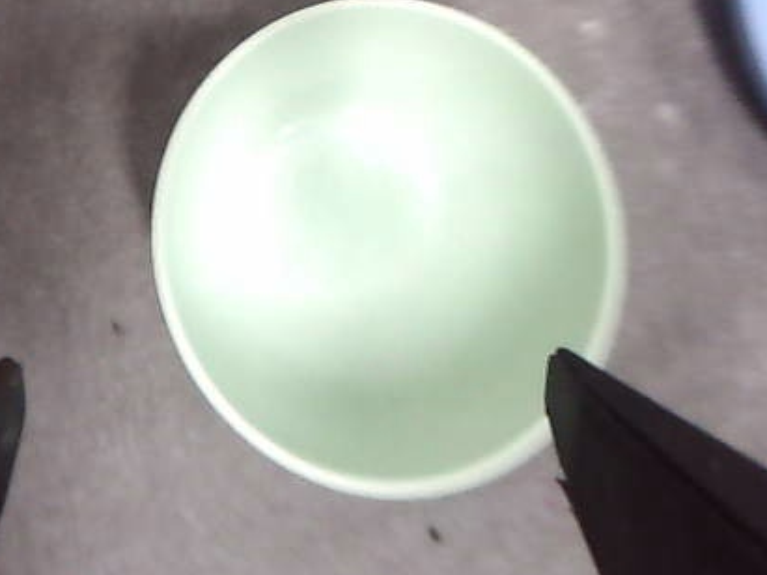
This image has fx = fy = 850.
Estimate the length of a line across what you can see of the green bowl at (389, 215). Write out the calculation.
Physical size: about 13.8 cm
Edge pixels: (251, 441), (522, 48)
Size in pixels = sqrt((522 - 251)^2 + (441 - 48)^2) = 477 px
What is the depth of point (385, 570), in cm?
27.9
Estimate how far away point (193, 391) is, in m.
0.274
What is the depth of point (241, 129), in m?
0.259
